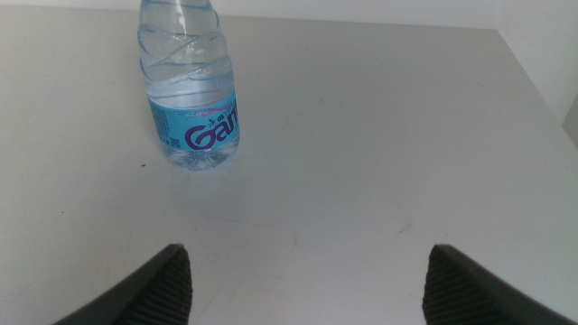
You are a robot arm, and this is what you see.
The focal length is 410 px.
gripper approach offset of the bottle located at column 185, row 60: 0.180 metres.
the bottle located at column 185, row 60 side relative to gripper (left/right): Left.
